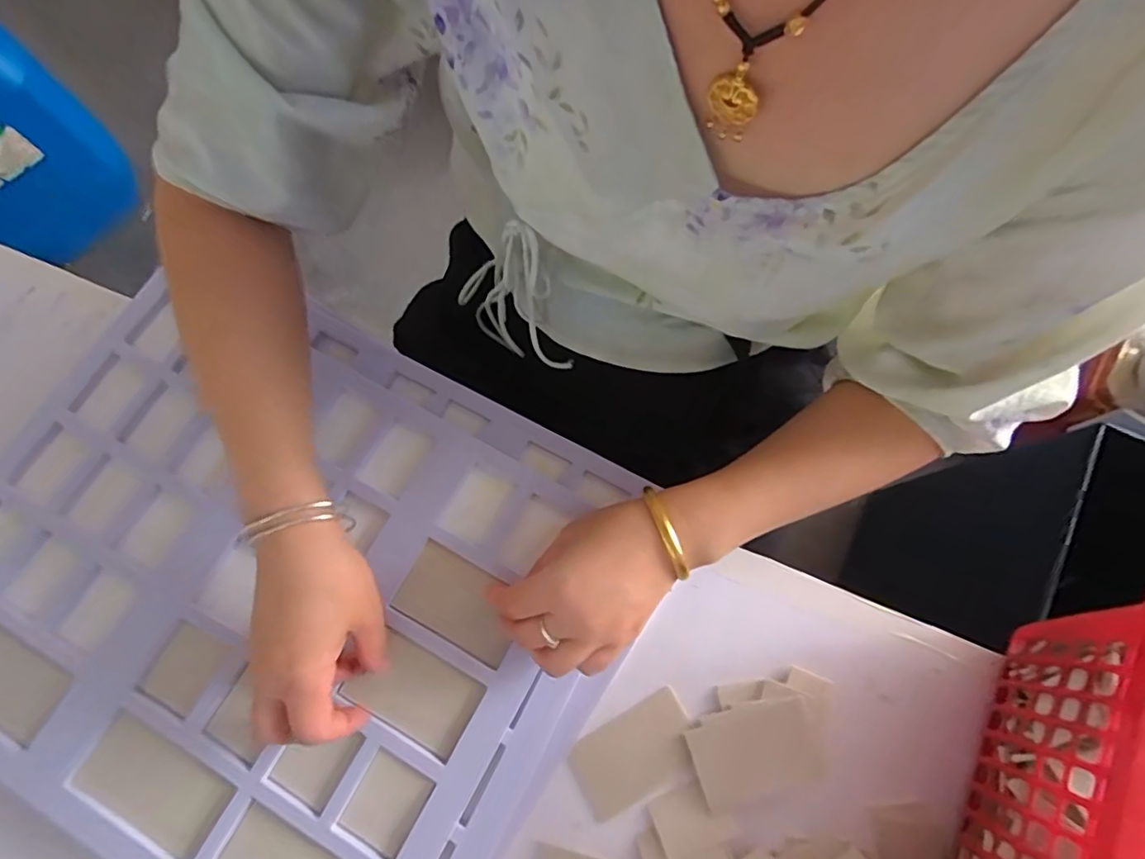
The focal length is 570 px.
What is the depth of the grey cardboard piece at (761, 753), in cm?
41.0
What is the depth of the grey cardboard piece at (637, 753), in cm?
40.6
